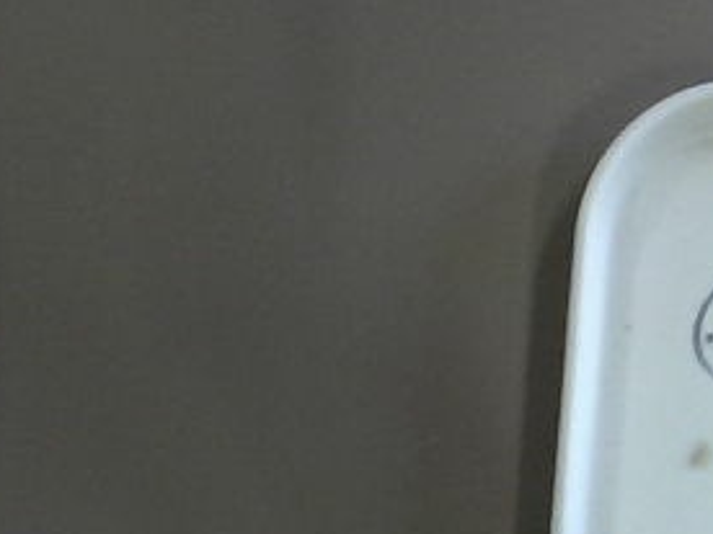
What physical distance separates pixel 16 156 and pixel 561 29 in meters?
0.121

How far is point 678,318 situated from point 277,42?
106 mm

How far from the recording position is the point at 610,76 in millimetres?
269

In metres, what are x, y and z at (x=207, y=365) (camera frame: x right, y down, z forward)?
(-0.032, 0.021, 0.263)

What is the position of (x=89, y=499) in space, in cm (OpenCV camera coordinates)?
(-5.7, 5.0, 26.0)

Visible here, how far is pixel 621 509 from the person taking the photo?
0.840 feet

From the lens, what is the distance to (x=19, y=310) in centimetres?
26.5

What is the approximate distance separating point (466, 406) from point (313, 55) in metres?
0.083

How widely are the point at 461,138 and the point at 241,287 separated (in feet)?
0.191

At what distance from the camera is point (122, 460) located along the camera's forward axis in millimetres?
261

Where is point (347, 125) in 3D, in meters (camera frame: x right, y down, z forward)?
(-0.002, -0.031, 0.269)

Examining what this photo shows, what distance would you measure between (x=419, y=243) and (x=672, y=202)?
57 millimetres

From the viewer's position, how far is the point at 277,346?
0.263 metres

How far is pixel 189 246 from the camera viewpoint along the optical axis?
0.873ft

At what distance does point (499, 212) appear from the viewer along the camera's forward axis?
0.266 metres

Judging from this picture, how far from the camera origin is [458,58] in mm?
270

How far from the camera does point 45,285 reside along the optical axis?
26.6 centimetres

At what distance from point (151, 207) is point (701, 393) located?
12.7 cm
